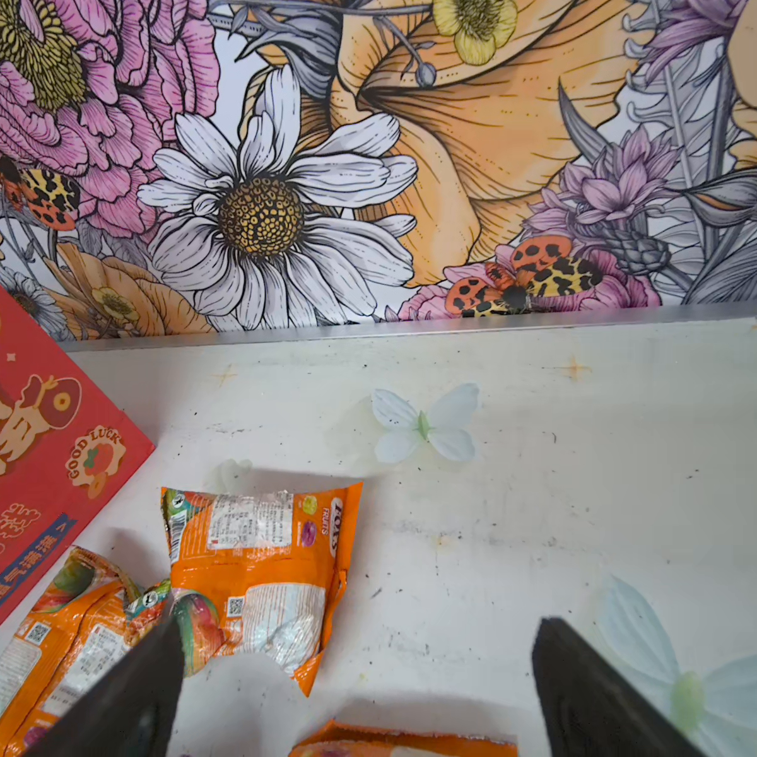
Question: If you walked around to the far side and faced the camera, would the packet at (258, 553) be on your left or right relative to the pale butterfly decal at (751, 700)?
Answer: Right.

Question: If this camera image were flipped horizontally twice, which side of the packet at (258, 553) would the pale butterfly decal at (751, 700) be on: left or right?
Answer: Right.

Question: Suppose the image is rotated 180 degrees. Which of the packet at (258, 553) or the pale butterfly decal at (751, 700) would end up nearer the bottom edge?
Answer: The packet.

